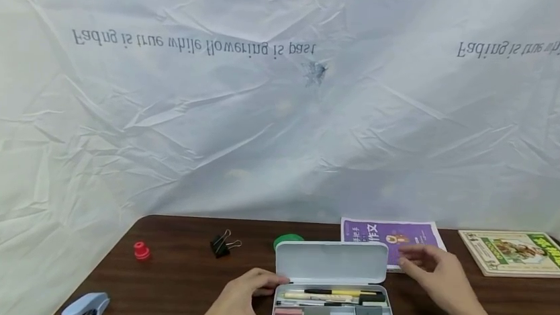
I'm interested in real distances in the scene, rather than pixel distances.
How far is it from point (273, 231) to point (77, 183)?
1.346 feet

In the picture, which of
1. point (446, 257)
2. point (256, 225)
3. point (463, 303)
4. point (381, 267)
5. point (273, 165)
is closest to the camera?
point (463, 303)

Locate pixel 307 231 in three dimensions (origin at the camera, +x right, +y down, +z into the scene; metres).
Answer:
(0.069, 0.209, 0.772)

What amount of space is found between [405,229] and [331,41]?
0.48 m

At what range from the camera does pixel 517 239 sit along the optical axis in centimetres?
64.2

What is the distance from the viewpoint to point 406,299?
526mm

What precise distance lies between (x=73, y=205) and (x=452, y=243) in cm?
76.2

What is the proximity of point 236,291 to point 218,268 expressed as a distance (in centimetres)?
13.0

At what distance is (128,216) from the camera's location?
0.75 m

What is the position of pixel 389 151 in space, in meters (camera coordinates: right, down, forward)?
(0.212, -0.013, 0.581)

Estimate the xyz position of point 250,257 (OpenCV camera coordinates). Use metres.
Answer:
(-0.062, 0.234, 0.658)

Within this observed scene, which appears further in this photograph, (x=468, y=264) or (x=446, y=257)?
(x=468, y=264)

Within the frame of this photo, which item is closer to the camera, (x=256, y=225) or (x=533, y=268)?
(x=533, y=268)

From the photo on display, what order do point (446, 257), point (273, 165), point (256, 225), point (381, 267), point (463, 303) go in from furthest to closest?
point (256, 225)
point (273, 165)
point (381, 267)
point (446, 257)
point (463, 303)

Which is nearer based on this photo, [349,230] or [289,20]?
[289,20]

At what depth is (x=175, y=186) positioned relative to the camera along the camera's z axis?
0.72 m

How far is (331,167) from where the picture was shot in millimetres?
625

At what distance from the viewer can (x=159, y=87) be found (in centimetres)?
57.8

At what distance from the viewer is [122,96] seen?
1.962ft

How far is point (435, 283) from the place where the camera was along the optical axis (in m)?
0.45

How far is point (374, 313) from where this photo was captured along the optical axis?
19.29 inches

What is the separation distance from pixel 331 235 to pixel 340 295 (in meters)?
0.24

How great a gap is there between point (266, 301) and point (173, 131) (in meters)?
0.39
